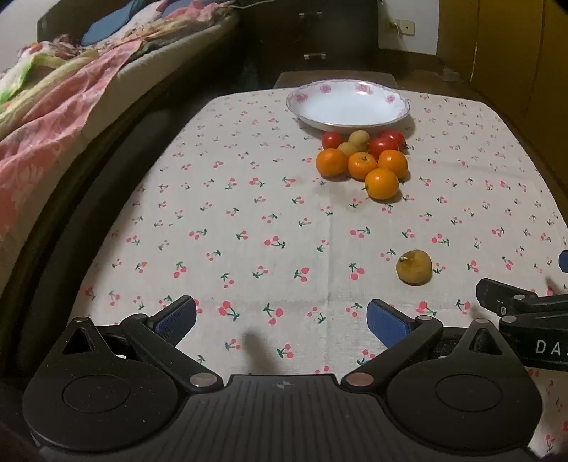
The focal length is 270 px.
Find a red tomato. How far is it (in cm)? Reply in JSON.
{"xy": [332, 140], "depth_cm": 30.1}
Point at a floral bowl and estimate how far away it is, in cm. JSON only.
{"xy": [349, 107], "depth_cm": 38.3}
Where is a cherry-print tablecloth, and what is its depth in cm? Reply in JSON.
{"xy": [248, 213], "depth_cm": 27.2}
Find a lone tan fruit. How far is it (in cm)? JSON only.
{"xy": [414, 267], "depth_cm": 19.1}
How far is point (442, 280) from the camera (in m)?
0.200
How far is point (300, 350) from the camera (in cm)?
18.5
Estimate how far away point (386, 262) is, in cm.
22.0
